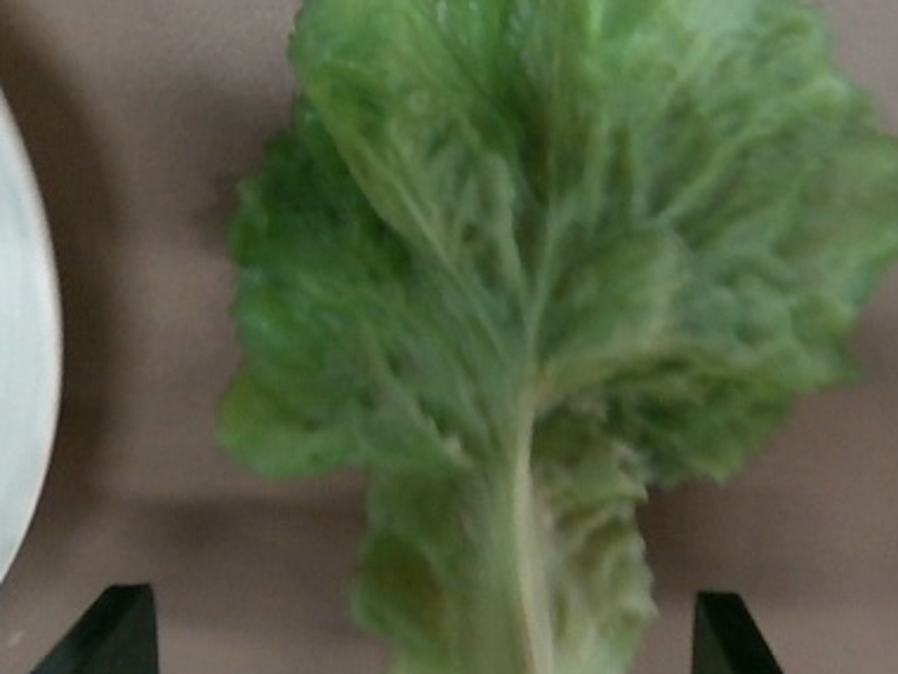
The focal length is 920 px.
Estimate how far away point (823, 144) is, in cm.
16.6
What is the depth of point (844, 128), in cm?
16.8
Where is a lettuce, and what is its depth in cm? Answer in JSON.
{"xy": [573, 213], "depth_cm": 15.7}
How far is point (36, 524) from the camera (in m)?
0.191
